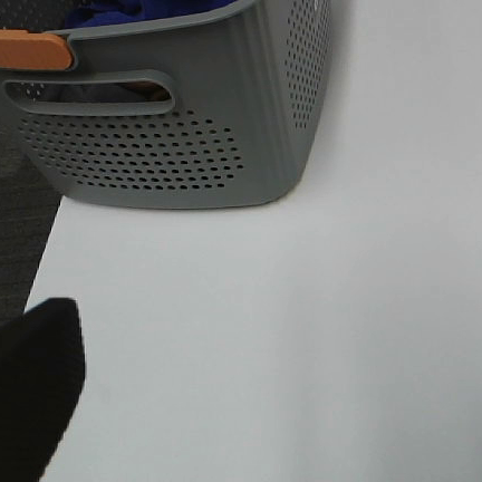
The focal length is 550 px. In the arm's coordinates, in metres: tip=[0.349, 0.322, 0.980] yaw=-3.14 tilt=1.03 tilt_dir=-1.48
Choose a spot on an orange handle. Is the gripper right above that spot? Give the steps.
Orange handle: pixel (7, 47)
Where the gripper would land: below the image
Offset right in the image ≈ -0.184 m
Offset up in the image ≈ 0.223 m
Image right, in the arm's axes = (cos(yaw), sin(yaw)) = (cos(-3.14), sin(-3.14)) = (-1.000, -0.002)
Image up, in the arm's axes = (-sin(yaw), cos(yaw)) = (0.002, -1.000)
Move = offset right · image right + offset up · image up = -0.184 · (-1.000, -0.002) + 0.223 · (0.002, -1.000) = (0.184, -0.223) m
Target = tip + move = (0.349, 0.322) + (0.184, -0.223) = (0.533, 0.099) m
Distance to move = √(0.184² + (-0.223)²) = 0.289 m
Lined up (within 0.02 m)? 0.289 ≥ 0.02, so no
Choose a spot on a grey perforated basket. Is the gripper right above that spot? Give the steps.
Grey perforated basket: pixel (209, 114)
Where the gripper would land: below the image
Offset right in the image ≈ -0.078 m
Offset up in the image ≈ 0.225 m
Image right, in the arm's axes = (cos(yaw), sin(yaw)) = (cos(-3.14), sin(-3.14)) = (-1.000, -0.002)
Image up, in the arm's axes = (-sin(yaw), cos(yaw)) = (0.002, -1.000)
Move = offset right · image right + offset up · image up = -0.078 · (-1.000, -0.002) + 0.225 · (0.002, -1.000) = (0.078, -0.225) m
Target = tip + move = (0.349, 0.322) + (0.078, -0.225) = (0.427, 0.097) m
Distance to move = √(0.078² + (-0.225)²) = 0.238 m
Lined up (within 0.02 m)? 0.238 ≥ 0.02, so no
